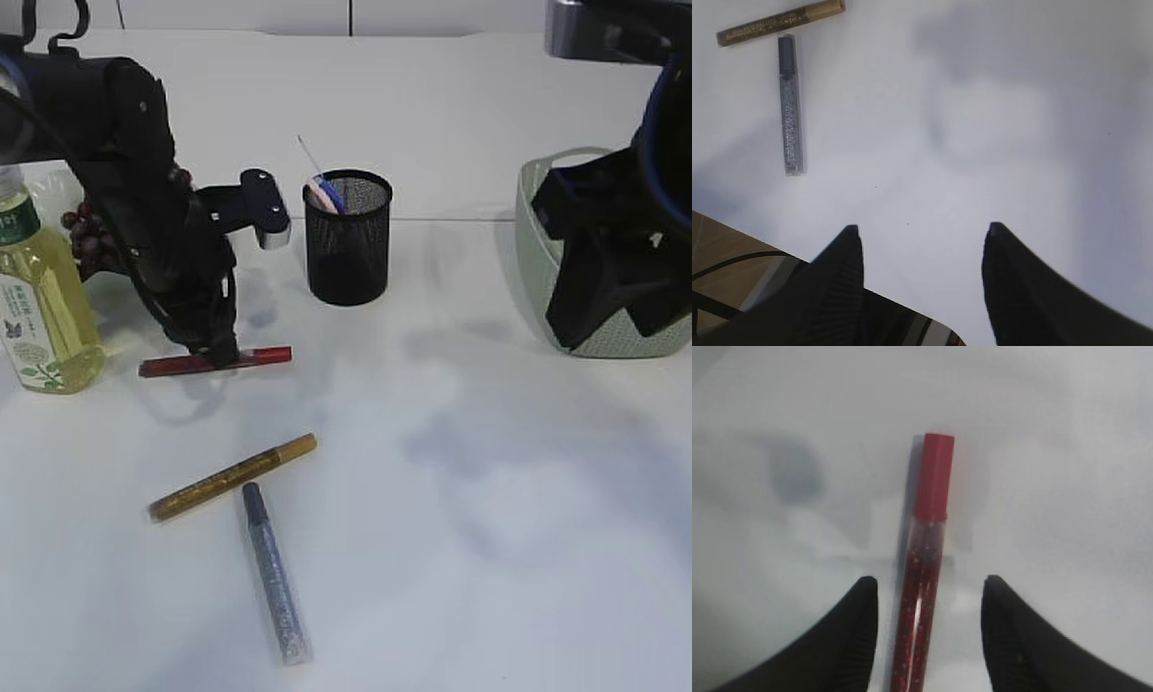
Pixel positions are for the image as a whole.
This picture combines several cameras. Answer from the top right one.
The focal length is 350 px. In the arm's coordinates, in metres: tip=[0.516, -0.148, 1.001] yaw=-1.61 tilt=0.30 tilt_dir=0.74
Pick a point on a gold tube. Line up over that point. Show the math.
Gold tube: pixel (779, 23)
Where the gripper would land: (965, 139)
Gap right in the image: about -0.173 m
Gap up in the image: about 0.102 m
Image right, in the arm's axes = (cos(yaw), sin(yaw)) = (cos(-1.61), sin(-1.61)) = (-0.039, -0.999)
Image up, in the arm's axes = (-sin(yaw), cos(yaw)) = (0.999, -0.039)
Move = gap right * image right + gap up * image up = -0.173 * (-0.039, -0.999) + 0.102 * (0.999, -0.039) = (0.109, 0.169) m
Goal = tip + move = (0.516, -0.148) + (0.109, 0.169) = (0.625, 0.021) m
Distance to move = sqrt(0.109^2 + 0.169^2) = 0.201 m
Lined up already (within 0.02 m)? 0.201 >= 0.02, so no
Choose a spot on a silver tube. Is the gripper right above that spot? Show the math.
Silver tube: pixel (791, 115)
Where the gripper would land: (965, 139)
Gap right in the image: about -0.165 m
Gap up in the image: about 0.020 m
Image right, in the arm's axes = (cos(yaw), sin(yaw)) = (cos(-1.61), sin(-1.61)) = (-0.039, -0.999)
Image up, in the arm's axes = (-sin(yaw), cos(yaw)) = (0.999, -0.039)
Move = gap right * image right + gap up * image up = -0.165 * (-0.039, -0.999) + 0.020 * (0.999, -0.039) = (0.026, 0.164) m
Goal = tip + move = (0.516, -0.148) + (0.026, 0.164) = (0.542, 0.016) m
Distance to move = sqrt(0.026^2 + 0.164^2) = 0.166 m
Lined up (within 0.02 m)? 0.166 >= 0.02, so no
